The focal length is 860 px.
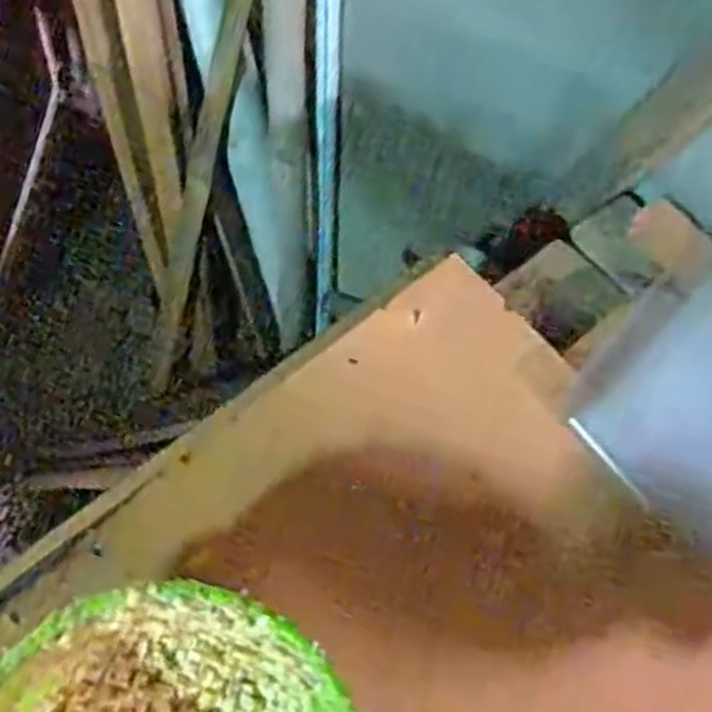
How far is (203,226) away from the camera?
1345 millimetres

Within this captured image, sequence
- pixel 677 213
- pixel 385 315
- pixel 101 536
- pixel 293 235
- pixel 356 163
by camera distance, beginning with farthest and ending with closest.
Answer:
pixel 293 235, pixel 356 163, pixel 677 213, pixel 385 315, pixel 101 536

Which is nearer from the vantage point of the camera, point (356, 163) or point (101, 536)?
point (101, 536)

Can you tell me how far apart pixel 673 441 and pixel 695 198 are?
220mm

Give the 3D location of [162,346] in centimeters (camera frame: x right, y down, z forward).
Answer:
(-34.3, -1.7, 148.5)

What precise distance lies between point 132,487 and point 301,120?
0.69 metres

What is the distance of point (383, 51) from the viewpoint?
0.99m

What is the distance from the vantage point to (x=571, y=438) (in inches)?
25.91

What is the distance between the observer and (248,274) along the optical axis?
1.42 m

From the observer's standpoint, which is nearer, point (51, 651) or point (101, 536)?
point (51, 651)

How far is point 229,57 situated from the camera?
3.704 feet

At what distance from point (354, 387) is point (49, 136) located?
1462mm

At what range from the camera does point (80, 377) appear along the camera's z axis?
161.4cm

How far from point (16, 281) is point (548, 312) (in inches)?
48.86

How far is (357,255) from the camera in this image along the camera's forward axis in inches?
50.46

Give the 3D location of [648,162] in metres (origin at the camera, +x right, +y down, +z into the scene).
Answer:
(0.234, -0.158, 0.727)

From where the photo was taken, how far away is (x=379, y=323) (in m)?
0.65

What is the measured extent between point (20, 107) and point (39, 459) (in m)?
0.73

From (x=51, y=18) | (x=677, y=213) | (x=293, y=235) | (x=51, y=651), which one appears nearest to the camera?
(x=51, y=651)

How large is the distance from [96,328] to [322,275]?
534 millimetres

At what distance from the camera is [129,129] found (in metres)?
1.21

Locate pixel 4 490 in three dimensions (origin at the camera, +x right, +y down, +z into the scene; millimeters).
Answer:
(-638, 243, 1498)
